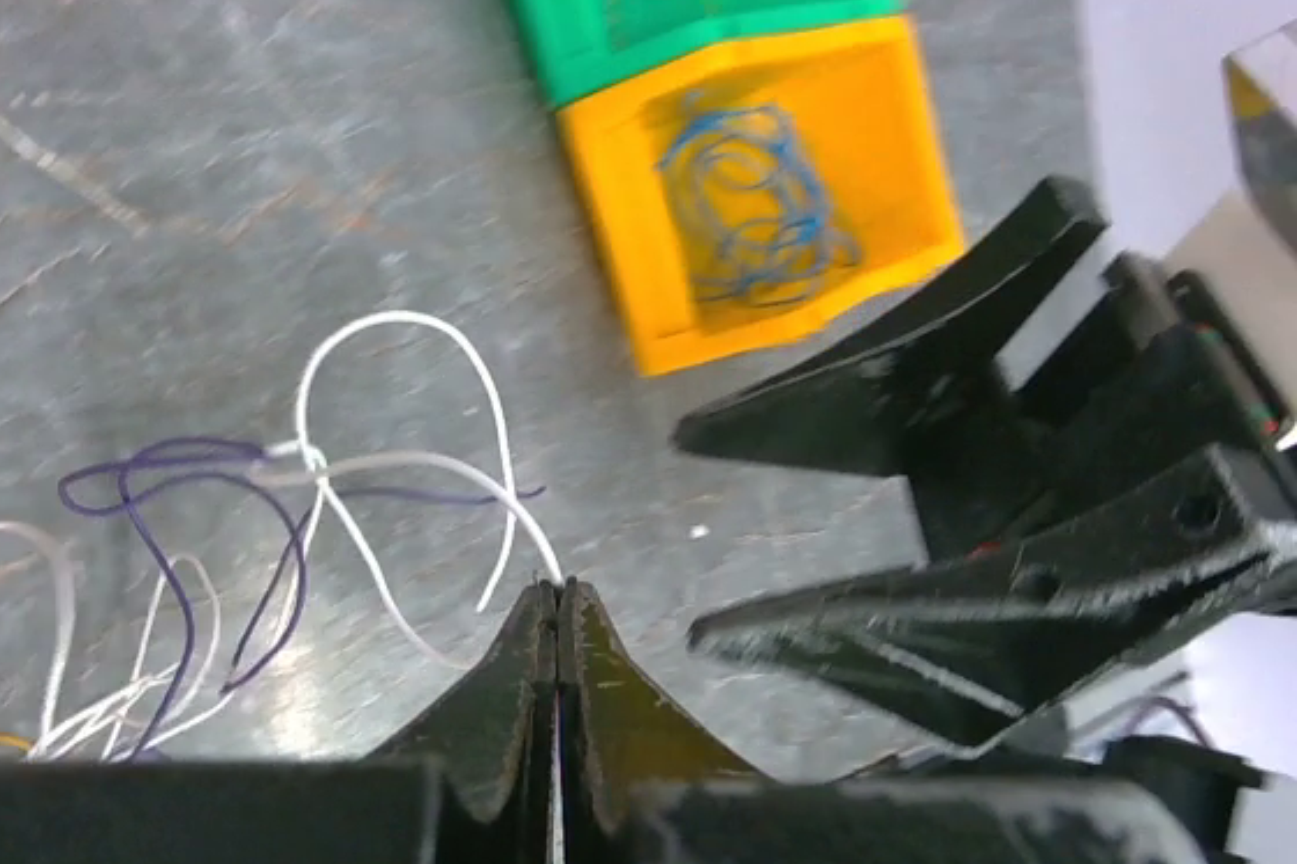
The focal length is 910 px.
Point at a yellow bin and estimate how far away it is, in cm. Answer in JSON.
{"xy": [846, 82], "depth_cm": 45.2}
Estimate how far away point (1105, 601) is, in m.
0.179
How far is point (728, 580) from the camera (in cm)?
45.8
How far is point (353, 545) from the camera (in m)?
0.349
